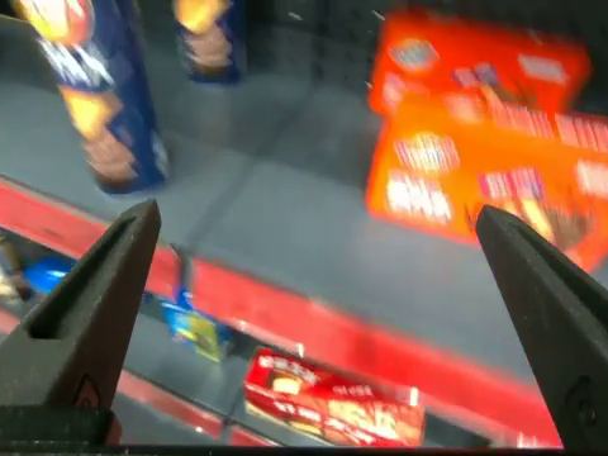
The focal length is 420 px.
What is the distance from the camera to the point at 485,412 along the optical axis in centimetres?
27.0

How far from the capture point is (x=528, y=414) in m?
0.258

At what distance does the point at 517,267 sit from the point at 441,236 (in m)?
0.235

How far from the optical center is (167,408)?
0.638 metres

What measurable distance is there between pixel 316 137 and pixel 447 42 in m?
0.145

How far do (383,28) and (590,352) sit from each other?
40.9 cm

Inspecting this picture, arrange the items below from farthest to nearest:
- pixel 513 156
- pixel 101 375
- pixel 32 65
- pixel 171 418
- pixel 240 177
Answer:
pixel 171 418
pixel 32 65
pixel 240 177
pixel 513 156
pixel 101 375

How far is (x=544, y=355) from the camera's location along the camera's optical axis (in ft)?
0.304

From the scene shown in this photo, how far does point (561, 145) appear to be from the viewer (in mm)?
254

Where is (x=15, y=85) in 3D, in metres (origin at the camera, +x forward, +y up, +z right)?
(0.451, 0.160, -0.323)

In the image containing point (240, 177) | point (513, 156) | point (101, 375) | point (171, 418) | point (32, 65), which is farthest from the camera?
point (171, 418)

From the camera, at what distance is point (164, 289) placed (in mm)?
331

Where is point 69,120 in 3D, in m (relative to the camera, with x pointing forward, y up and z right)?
(0.413, 0.109, -0.240)

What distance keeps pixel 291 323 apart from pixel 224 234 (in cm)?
8.7

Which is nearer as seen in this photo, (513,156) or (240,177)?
(513,156)

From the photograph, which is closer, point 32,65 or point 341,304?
point 341,304

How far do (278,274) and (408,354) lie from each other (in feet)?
0.342

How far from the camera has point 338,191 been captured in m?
0.361

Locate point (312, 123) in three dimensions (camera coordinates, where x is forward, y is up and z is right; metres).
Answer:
(0.426, 0.108, 0.008)

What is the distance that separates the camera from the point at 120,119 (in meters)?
0.293

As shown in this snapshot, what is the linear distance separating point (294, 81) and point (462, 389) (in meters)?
0.360

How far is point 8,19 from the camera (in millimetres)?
529

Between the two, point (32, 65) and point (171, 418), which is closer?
point (32, 65)
